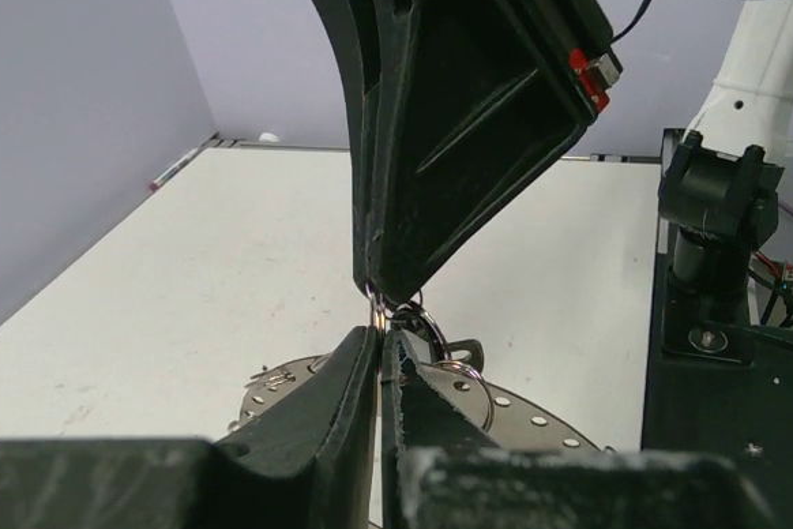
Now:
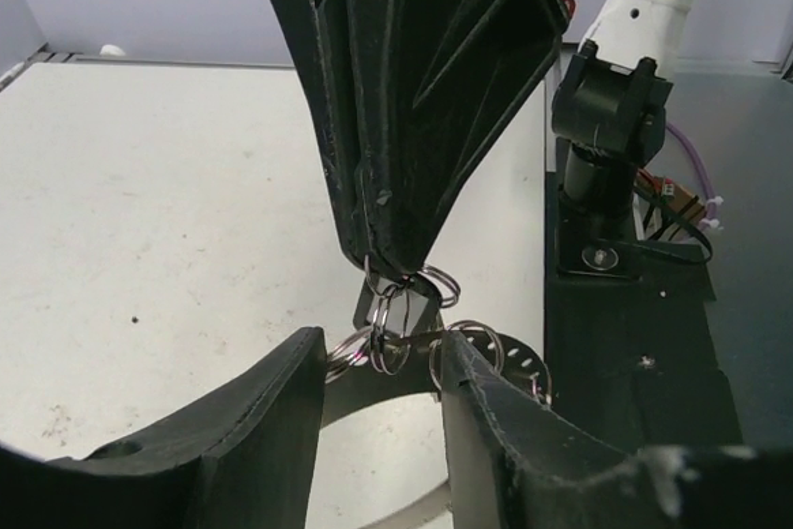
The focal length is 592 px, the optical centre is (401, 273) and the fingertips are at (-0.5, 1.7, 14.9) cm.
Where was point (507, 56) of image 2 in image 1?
[541, 141]
